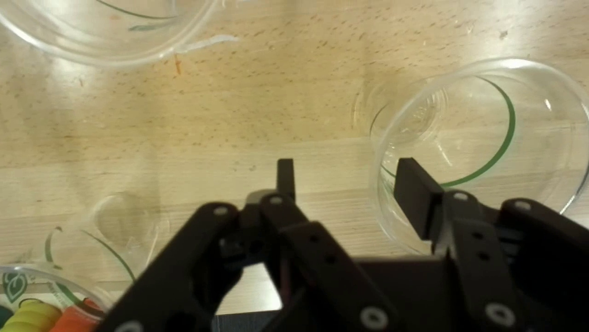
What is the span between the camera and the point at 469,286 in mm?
75

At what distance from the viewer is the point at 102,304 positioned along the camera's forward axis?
28.2 centimetres

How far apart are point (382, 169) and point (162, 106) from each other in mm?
168

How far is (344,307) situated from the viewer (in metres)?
0.070

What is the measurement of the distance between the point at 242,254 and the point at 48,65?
20.4 cm

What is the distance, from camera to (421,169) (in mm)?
153

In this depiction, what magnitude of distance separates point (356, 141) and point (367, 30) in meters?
0.076

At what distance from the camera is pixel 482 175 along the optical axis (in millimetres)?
266

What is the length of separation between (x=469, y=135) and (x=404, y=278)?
0.199 meters

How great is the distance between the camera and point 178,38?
0.715ft

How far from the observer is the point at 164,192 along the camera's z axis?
0.264 metres

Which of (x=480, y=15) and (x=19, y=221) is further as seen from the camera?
(x=19, y=221)

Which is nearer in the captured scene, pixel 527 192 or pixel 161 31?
pixel 161 31

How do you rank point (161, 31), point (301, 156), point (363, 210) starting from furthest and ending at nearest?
point (363, 210)
point (301, 156)
point (161, 31)

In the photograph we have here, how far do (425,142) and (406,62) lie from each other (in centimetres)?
6.3

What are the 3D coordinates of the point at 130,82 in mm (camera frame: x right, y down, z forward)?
(-112, -57, 228)

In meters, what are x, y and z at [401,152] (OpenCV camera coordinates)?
(0.080, -0.012, 0.256)

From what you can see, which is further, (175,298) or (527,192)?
(527,192)

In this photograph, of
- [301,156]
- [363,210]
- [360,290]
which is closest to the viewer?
[360,290]

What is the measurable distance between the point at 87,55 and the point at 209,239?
0.188 m

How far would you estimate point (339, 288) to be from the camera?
0.244 feet

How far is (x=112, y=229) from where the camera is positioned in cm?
27.7

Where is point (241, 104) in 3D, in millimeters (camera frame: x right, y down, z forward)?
(-38, -44, 237)
